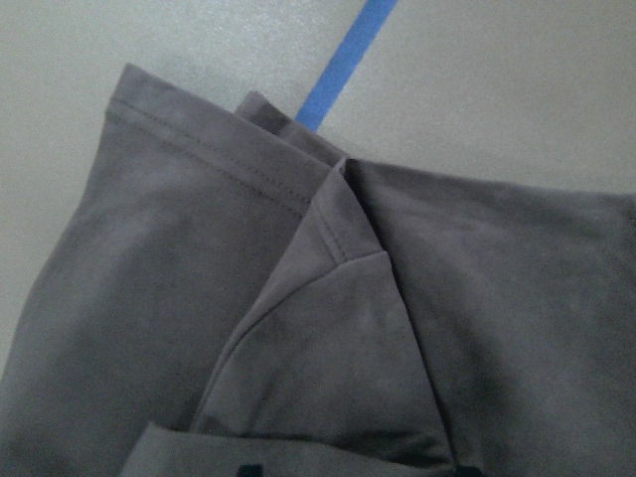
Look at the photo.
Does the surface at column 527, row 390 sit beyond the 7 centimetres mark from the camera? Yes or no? yes
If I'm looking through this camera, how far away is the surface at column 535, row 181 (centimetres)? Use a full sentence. Looking through the camera, the surface at column 535, row 181 is about 15.8 centimetres away.
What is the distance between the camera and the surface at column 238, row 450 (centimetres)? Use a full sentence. Seen from the camera, the surface at column 238, row 450 lies at a depth of 16.1 centimetres.
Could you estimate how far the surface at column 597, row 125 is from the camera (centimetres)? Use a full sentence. In this image, the depth of the surface at column 597, row 125 is roughly 15.4 centimetres.
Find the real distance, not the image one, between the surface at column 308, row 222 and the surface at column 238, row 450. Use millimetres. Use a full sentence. Between the surface at column 308, row 222 and the surface at column 238, row 450, the distance is 84 millimetres.
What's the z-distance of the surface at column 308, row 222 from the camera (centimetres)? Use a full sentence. From the lens, the surface at column 308, row 222 is about 15.4 centimetres away.
